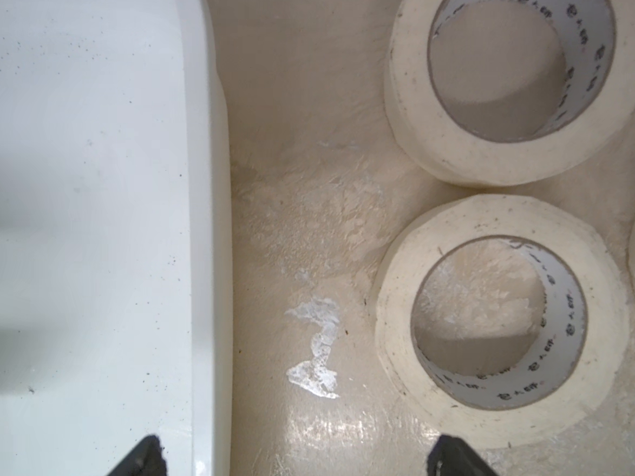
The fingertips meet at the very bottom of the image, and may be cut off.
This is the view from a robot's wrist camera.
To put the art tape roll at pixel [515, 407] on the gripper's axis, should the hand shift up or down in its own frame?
down
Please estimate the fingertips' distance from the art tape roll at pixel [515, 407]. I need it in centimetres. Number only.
13.6
